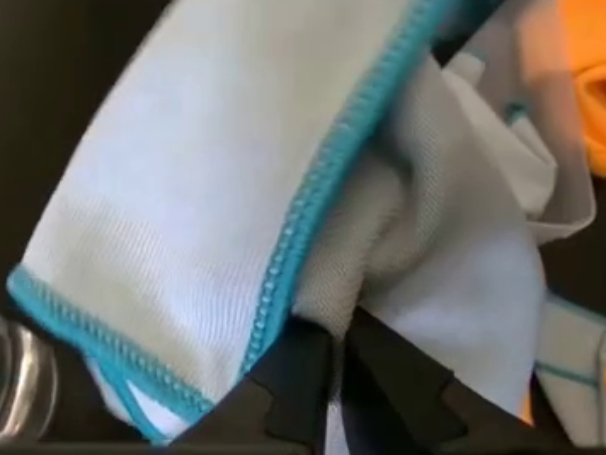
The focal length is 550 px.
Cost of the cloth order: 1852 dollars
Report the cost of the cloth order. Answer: The cloth order costs 1852 dollars.
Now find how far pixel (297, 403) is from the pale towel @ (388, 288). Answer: 5.3 centimetres
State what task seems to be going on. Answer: Picking up a cloth
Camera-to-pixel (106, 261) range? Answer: 10.8 centimetres
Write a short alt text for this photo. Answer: Gripper holding a pale cloth with teal edging
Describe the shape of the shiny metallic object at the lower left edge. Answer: Rounded, with a curved rim
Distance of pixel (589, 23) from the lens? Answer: 49.6 centimetres
